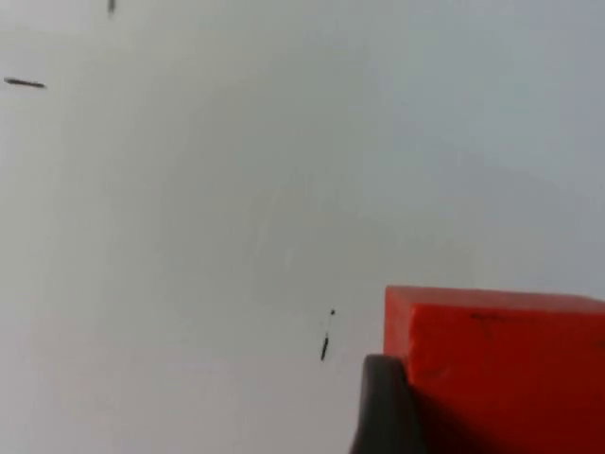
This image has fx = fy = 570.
> Find the distance between the point at (301, 143) and the camera. (in m)
0.203 metres.
> Range to the point at (438, 37) in m?
0.202 metres.
> The point at (563, 277) — depth in m?
0.202 metres.
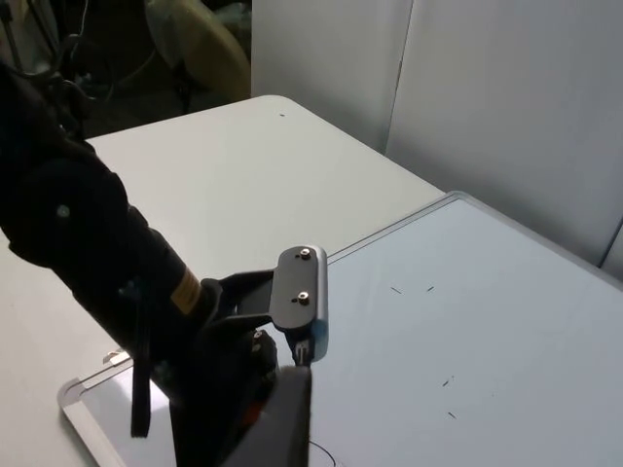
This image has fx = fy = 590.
> Find the distance between the point at (482, 356) and the camera. (in m)
0.616 metres.
> Range to the point at (294, 136) in m?
0.981 metres.
> The point at (157, 269) — depth in m?
0.298 metres.
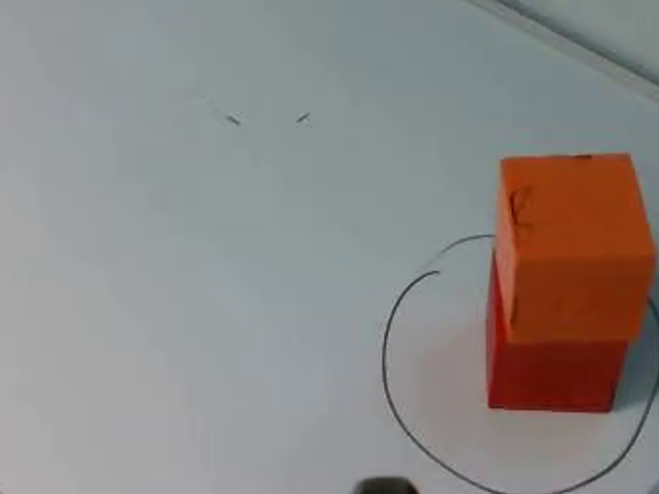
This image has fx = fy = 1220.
> Find the distance between the point at (379, 96) and the camera. (in m)
0.636 metres.
> Range to the point at (253, 265) in m?
0.559 metres.
> The point at (516, 28) — depth in m?
0.672 metres.
